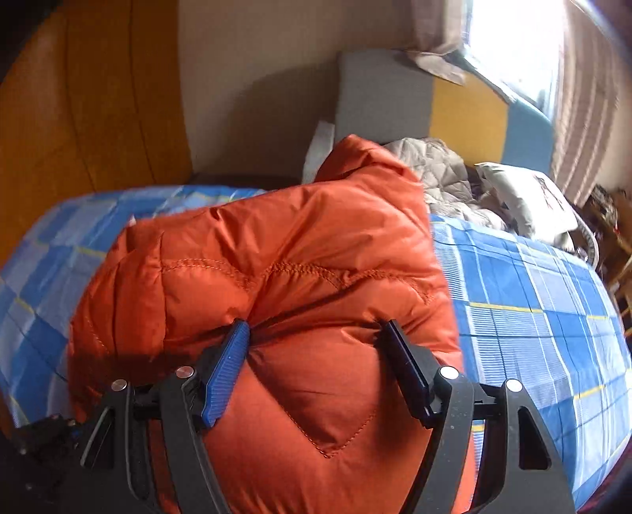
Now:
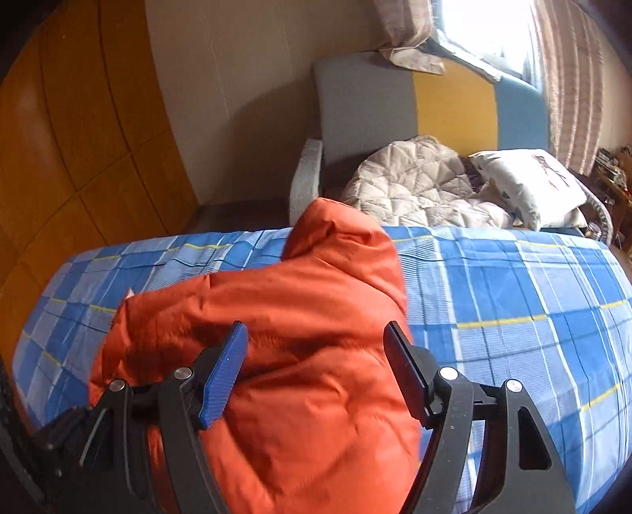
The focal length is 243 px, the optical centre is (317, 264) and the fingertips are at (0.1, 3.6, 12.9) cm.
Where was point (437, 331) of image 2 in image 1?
[453, 305]
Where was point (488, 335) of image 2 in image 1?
[496, 316]
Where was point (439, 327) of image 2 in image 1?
[454, 301]
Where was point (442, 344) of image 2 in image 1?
[457, 317]
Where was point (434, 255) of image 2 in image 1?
[447, 239]
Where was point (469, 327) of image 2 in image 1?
[479, 306]
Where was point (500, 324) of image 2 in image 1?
[505, 309]
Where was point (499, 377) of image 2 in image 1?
[506, 354]
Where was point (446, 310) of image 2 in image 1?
[459, 288]
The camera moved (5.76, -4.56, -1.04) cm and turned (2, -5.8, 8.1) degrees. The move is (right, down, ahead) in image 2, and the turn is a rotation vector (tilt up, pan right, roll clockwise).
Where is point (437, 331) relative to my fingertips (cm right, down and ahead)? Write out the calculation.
In image 1: (453, 305)
Lens distortion: too large to triangulate
Estimated depth ≈ 25.2 cm
Right of the camera ≈ 14.1 cm
Down from the camera ≈ 7.7 cm
Offset = (right, down, depth) - fingertips = (14.1, 7.7, 25.2) - (0.1, 3.6, 12.9) = (14.0, 4.1, 12.3) cm
Is that point where the fingertips would close? no
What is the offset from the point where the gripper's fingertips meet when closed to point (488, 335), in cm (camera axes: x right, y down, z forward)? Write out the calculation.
In image 1: (496, 316)
Lens distortion: too large to triangulate
Estimated depth ≈ 23.5 cm
Right of the camera ≈ 21.1 cm
Down from the camera ≈ 8.6 cm
Offset = (right, down, depth) - fingertips = (21.1, 8.6, 23.5) - (0.1, 3.6, 12.9) = (21.0, 5.0, 10.6) cm
Is that point where the fingertips would close? no
